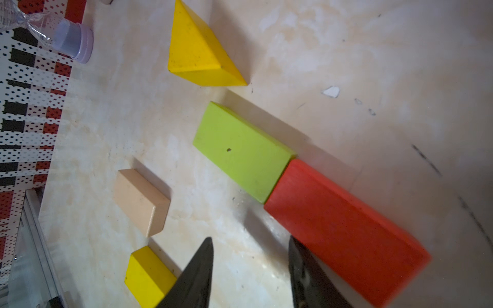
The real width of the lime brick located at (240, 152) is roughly 31 mm.
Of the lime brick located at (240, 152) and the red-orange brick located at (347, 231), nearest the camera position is the red-orange brick.
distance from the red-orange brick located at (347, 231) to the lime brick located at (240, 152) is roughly 61 mm
